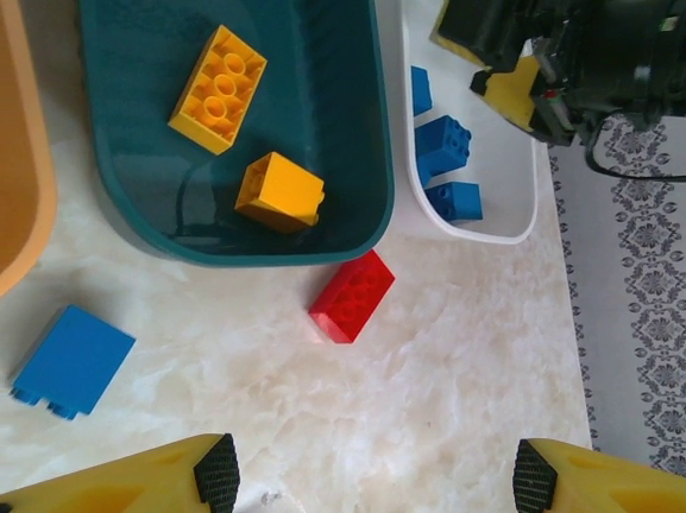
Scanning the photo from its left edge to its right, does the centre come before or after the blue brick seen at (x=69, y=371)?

after

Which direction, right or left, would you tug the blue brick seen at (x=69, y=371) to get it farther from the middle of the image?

left

